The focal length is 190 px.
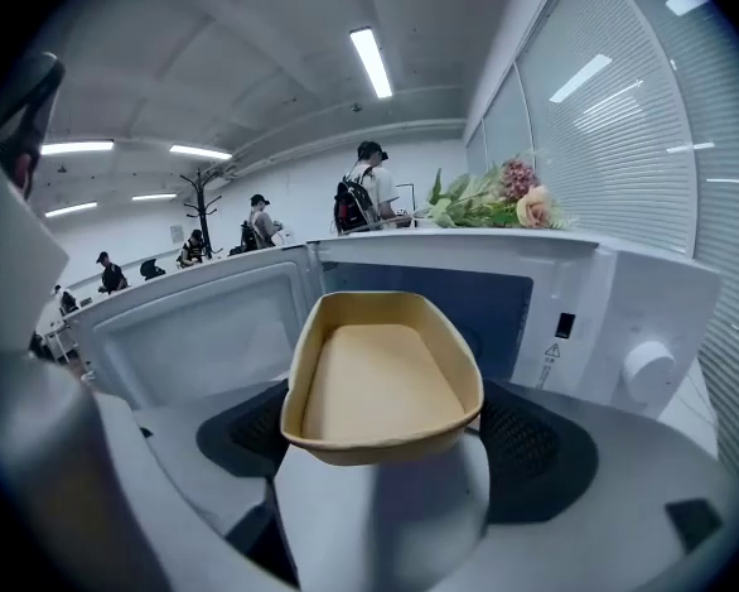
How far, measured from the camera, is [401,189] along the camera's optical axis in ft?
10.81

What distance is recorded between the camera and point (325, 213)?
4.03 meters

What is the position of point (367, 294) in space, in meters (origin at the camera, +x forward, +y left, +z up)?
(0.144, 0.001, 0.001)

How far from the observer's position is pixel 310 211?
4103 millimetres

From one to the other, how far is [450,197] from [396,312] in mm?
183

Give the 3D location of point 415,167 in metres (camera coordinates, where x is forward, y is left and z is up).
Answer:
(3.171, -0.846, 2.467)

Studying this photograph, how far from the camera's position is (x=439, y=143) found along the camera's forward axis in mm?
2871

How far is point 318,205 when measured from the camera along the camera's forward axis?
4.00 meters

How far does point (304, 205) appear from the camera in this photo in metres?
4.09

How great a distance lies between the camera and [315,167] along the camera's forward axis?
145.48 inches

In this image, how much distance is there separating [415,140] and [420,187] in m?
0.94

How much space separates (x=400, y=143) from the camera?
306.6 cm

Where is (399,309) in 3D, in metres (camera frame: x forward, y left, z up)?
(0.145, -0.023, -0.011)

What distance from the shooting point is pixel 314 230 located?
13.929ft

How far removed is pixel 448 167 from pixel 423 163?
483 millimetres
